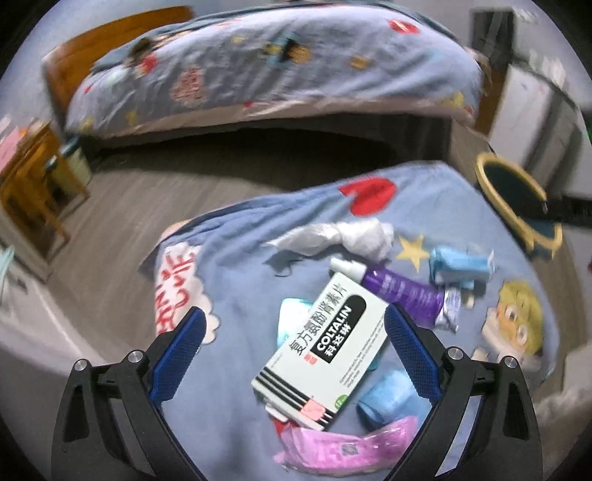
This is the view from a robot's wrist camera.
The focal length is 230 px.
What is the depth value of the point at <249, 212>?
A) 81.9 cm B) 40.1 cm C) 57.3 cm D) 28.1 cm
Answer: D
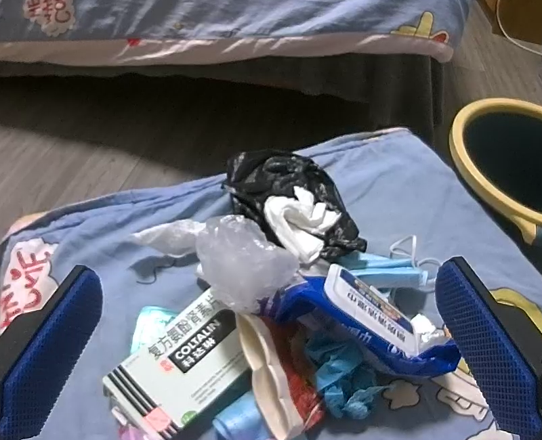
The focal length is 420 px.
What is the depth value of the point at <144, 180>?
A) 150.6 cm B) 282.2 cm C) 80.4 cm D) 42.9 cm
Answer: C
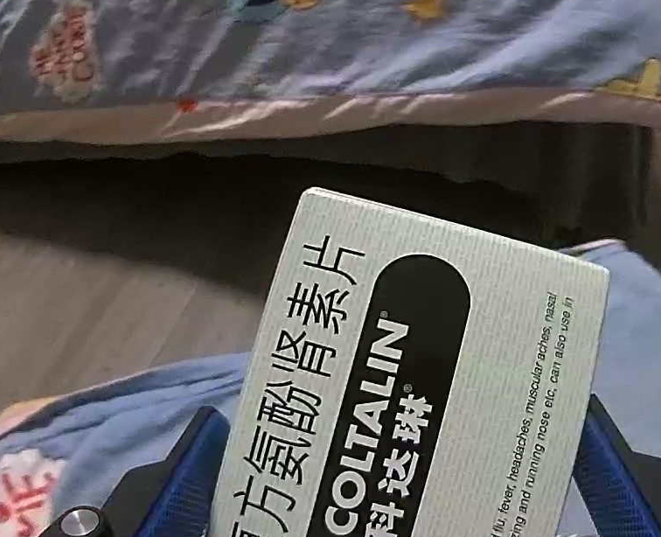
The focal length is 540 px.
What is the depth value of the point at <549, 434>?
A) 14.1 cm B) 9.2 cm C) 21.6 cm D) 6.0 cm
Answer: B
